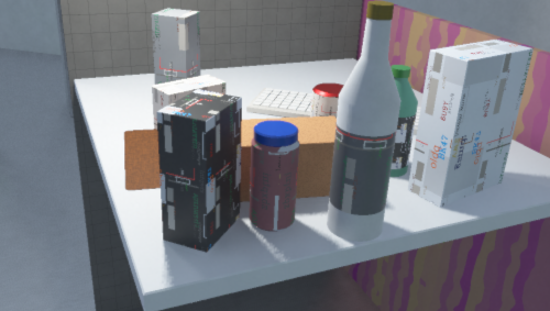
> depth from camera for the bottle seen at (365, 135)
Answer in a sentence.
The camera is 662 mm from the bottle seen at (365, 135).
> Estimate the camera's range to the box seen at (199, 167). Answer in a sentence.
The depth is 642 mm.
> Find the distance between point (166, 50) and the camera. Answer in a sentence.
It's 1058 mm away.
> Is point (96, 132) further back in the scene than point (365, 40)? Return a boolean.
true
> In this picture, how far from the camera is point (520, 160)? Tell me briefly.
Around 979 mm.
